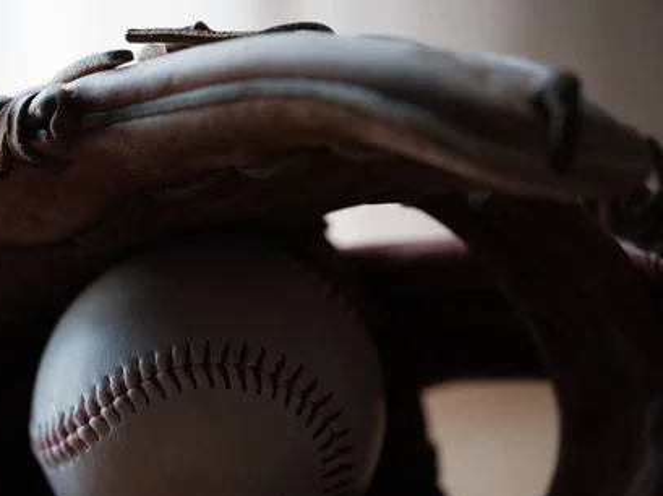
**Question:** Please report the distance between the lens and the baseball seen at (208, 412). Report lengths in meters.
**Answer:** 0.344

